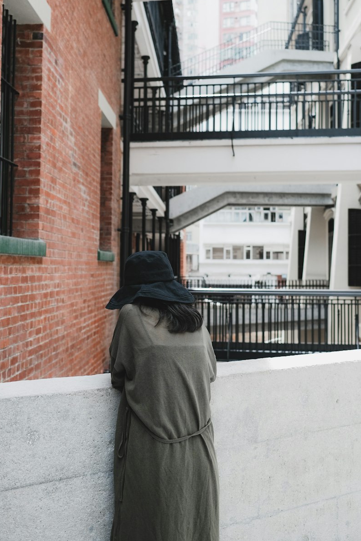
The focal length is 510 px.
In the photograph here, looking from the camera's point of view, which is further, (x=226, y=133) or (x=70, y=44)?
(x=226, y=133)

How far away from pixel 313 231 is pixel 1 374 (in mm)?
22246

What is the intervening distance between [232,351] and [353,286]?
7989 mm

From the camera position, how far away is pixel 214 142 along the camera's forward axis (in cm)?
926

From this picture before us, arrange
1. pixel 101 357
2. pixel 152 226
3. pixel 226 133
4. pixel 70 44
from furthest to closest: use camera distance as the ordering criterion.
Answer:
pixel 152 226 → pixel 226 133 → pixel 101 357 → pixel 70 44

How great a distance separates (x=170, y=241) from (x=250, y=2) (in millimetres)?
59902

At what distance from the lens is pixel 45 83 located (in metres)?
4.82

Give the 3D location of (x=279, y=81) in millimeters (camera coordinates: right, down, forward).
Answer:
(1852, -3545, 9431)

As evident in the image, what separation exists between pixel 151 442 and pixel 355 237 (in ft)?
49.7

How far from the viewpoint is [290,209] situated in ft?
134

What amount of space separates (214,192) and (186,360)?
14.4 metres

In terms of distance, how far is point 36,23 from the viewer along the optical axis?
477 centimetres

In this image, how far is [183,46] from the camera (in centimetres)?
6154

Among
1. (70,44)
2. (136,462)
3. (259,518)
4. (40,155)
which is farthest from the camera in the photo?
(70,44)

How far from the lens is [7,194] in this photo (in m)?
4.60

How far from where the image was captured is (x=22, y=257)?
169 inches

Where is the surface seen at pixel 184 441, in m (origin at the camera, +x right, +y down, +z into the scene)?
(0.02, 0.64, 1.95)

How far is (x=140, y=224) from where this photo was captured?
17.5 m

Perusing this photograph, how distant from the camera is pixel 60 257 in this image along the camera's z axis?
17.8 ft

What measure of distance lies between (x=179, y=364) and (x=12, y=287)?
252 centimetres

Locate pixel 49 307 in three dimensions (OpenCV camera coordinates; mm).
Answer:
(-1278, 360, 5025)

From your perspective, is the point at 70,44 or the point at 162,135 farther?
the point at 162,135

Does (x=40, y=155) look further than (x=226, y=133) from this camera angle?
No
